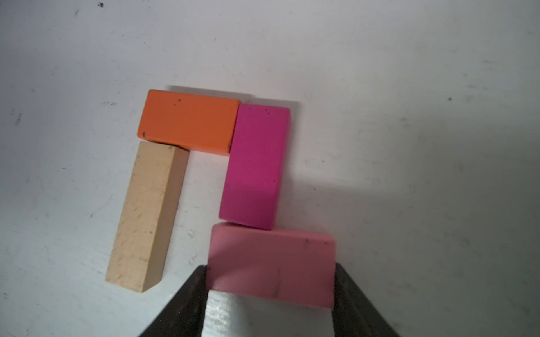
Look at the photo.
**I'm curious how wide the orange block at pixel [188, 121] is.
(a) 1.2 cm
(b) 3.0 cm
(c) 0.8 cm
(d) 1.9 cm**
b

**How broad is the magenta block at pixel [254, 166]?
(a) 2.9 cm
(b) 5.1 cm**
a

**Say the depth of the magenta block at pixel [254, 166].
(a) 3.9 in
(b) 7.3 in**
a

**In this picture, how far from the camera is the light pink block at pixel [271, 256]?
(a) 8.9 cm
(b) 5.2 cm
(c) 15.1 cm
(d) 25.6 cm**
a

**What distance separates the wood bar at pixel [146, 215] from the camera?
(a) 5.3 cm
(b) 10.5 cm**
b

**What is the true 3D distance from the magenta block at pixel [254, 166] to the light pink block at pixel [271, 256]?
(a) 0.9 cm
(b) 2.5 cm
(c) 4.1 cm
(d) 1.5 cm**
c

